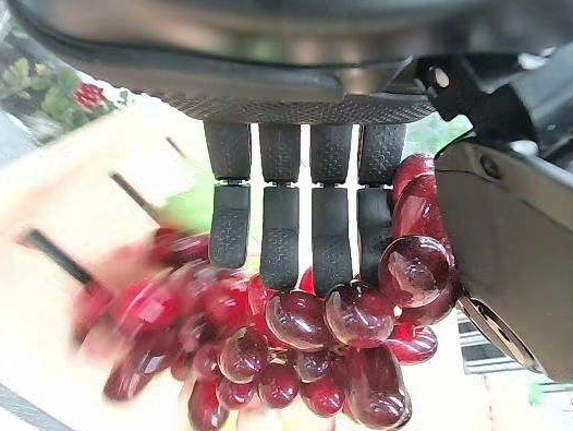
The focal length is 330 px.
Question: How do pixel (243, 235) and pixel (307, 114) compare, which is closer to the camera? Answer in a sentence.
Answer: Pretty sure it's pixel (307, 114).

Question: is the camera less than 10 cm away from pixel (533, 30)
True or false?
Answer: True.

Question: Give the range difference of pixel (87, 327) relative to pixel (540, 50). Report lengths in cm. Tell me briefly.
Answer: 13.8 cm behind.

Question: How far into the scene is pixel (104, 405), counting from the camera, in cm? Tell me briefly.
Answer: 18.1 cm.

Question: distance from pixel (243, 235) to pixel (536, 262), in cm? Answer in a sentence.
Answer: It's about 9.2 cm.

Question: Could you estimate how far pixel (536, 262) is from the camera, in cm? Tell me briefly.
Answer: Maybe 6.7 cm.

